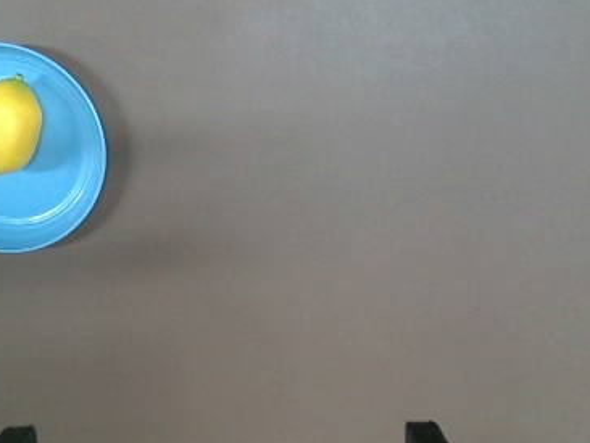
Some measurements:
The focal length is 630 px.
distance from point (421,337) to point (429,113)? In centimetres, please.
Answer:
23.2
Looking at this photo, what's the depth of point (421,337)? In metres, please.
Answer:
0.661
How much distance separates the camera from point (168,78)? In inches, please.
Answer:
23.2
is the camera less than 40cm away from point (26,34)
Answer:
no
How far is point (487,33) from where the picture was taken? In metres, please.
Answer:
0.586
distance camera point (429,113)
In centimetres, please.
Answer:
60.3
